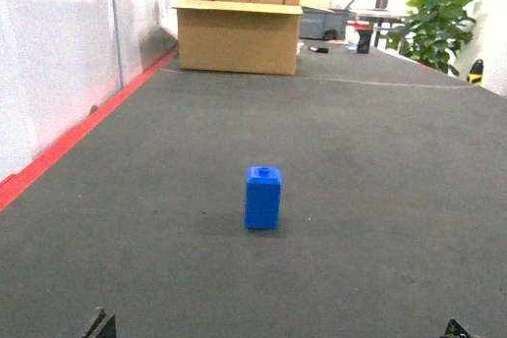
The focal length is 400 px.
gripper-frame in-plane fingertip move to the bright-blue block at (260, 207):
1cm to the right, 18cm down
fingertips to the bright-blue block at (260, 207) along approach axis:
39cm
